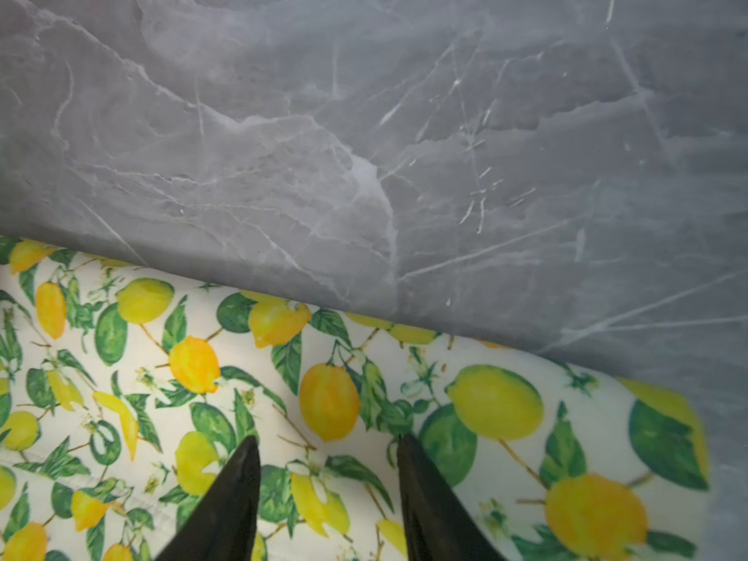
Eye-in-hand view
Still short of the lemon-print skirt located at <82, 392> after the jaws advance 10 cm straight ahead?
Nope.
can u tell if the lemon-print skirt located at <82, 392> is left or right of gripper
Left.
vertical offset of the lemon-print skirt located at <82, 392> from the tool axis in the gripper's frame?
Down by 2.0 cm.
